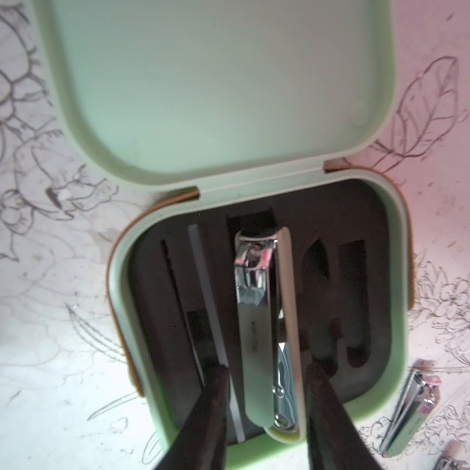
The lateral shift required before the jaws line up with the open mint-green case at (x=400, y=261) is two inches to the right.
Seen from the hand camera, aiming at the green-shelled nail clipper at (x=255, y=318) calls for a shift up.
In the gripper's frame, the open mint-green case at (x=400, y=261)'s up/down displacement from the approach line is one inch up.
